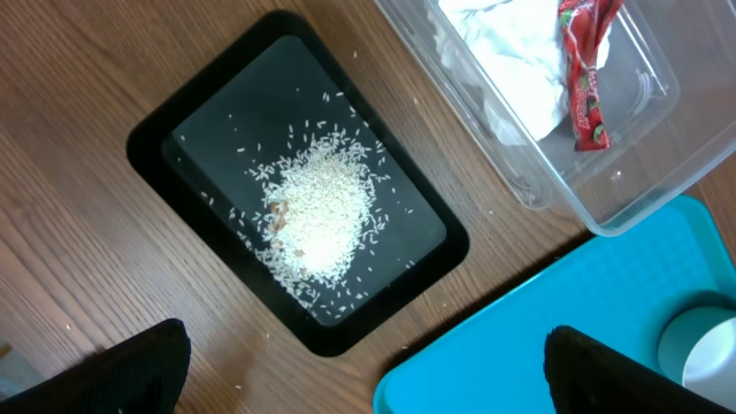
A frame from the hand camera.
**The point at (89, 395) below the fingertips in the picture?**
yes

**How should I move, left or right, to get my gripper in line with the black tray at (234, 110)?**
left

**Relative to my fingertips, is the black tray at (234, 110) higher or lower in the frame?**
higher

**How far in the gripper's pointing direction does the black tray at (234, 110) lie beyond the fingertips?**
around 27.7 cm

